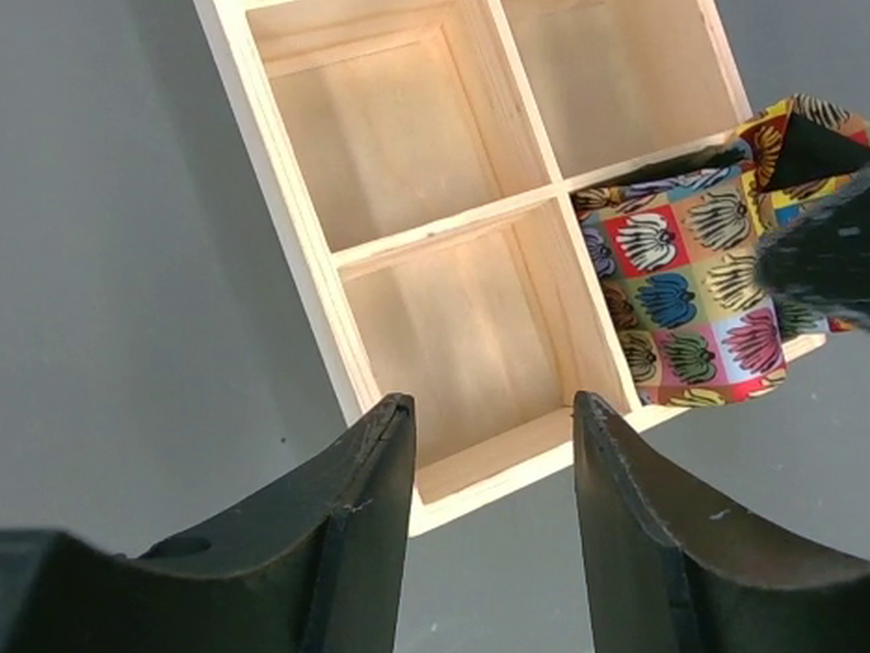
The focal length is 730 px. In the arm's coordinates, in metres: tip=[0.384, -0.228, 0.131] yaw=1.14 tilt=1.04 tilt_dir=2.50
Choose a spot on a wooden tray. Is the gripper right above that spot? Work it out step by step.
Wooden tray: at (454, 47)
Where the gripper would land: (389, 413)
Error right in the image: about 0.016 m
Error up in the image: about 0.126 m
Image right, in the arm's axes = (cos(yaw), sin(yaw)) = (cos(1.14), sin(1.14)) = (0.418, 0.909)
Image up, in the arm's axes = (-sin(yaw), cos(yaw)) = (-0.909, 0.418)
Move = error right * image right + error up * image up = 0.016 * (0.418, 0.909) + 0.126 * (-0.909, 0.418) = (-0.108, 0.067) m
New position = tip + move = (0.384, -0.228) + (-0.108, 0.067) = (0.276, -0.161) m
Length of the move = sqrt((-0.108)^2 + 0.067^2) = 0.127 m
Lined up (within 0.02 m)? 0.127 >= 0.02, so no
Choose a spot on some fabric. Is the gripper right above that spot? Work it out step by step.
Fabric: at (673, 233)
Where the gripper would land: (389, 413)
Error right in the image: about 0.063 m
Error up in the image: about 0.050 m
Image right, in the arm's axes = (cos(yaw), sin(yaw)) = (cos(1.14), sin(1.14)) = (0.418, 0.909)
Image up, in the arm's axes = (-sin(yaw), cos(yaw)) = (-0.909, 0.418)
Move = error right * image right + error up * image up = 0.063 * (0.418, 0.909) + 0.050 * (-0.909, 0.418) = (-0.019, 0.078) m
New position = tip + move = (0.384, -0.228) + (-0.019, 0.078) = (0.365, -0.150) m
Length of the move = sqrt((-0.019)^2 + 0.078^2) = 0.080 m
Lined up (within 0.02 m)? 0.080 >= 0.02, so no
